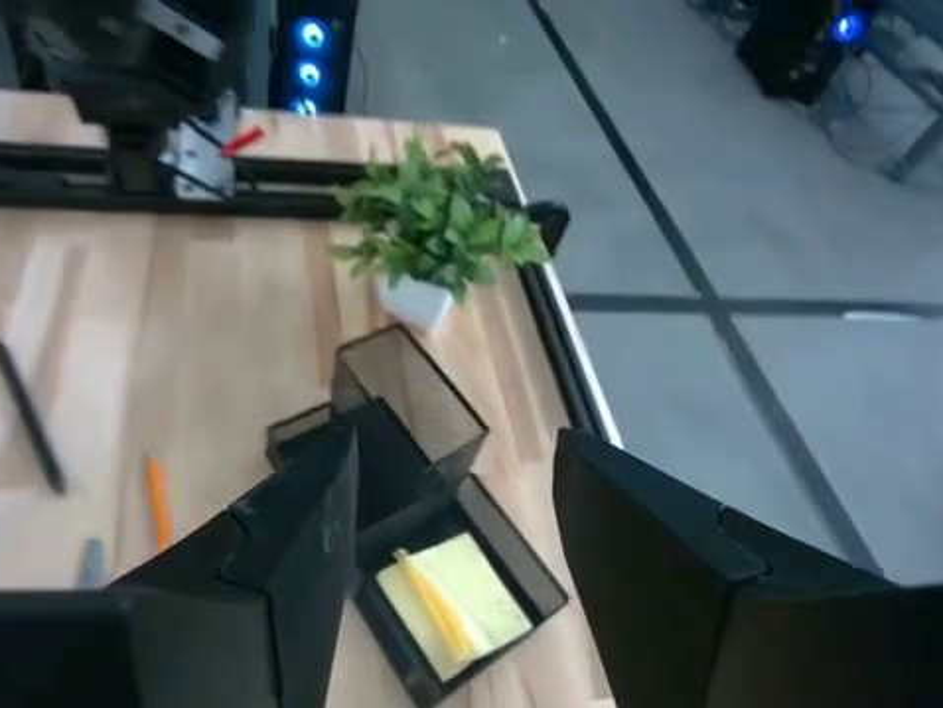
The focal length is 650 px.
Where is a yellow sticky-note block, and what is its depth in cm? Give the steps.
Position in the image: (456, 565)
Edges: (420, 552), (488, 654)
Span in pixels = sqrt((488 - 420)**2 + (654 - 552)**2) = 123 px
Physical span ~ 7.7 cm
Depth = focal length * physical span / span in pixels = 650 * 7.7 / 123 = 40.7 cm
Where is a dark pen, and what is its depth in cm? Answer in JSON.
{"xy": [40, 442], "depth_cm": 44.1}
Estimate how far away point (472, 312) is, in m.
0.60
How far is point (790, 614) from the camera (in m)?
0.06
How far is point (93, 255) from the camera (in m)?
0.56
